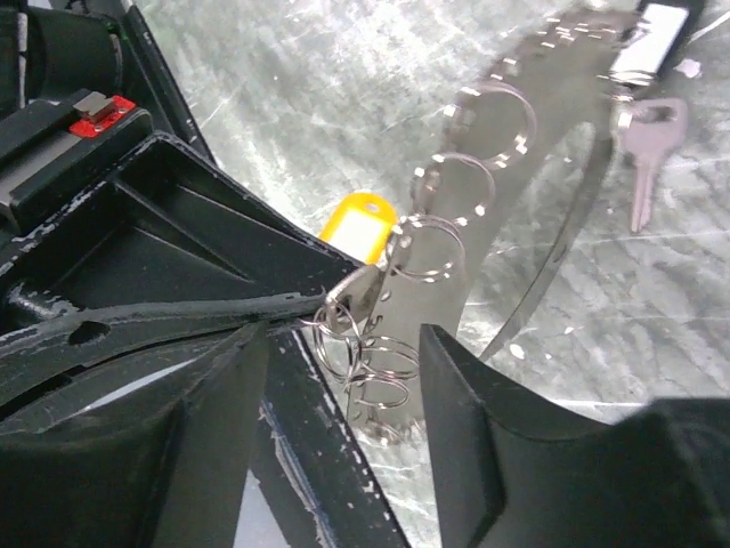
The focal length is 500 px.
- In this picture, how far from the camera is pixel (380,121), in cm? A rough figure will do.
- about 27cm
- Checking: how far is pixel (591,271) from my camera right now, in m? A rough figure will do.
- about 0.22m
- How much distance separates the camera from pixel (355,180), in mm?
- about 287mm
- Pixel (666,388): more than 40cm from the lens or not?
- no
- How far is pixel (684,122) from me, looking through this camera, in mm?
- about 192mm
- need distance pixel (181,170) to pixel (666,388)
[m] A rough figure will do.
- about 0.22m
